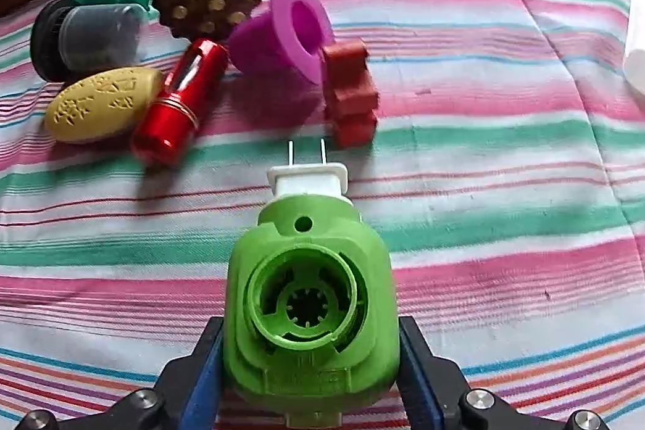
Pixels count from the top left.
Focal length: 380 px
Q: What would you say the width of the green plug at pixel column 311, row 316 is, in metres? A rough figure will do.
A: It's about 0.05m across.
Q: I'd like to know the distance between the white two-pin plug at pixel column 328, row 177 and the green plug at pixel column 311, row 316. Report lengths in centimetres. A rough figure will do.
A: approx 5cm
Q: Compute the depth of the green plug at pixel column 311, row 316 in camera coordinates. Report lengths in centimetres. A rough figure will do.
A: Estimated at 10cm.
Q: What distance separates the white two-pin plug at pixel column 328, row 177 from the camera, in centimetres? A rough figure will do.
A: Roughly 13cm.
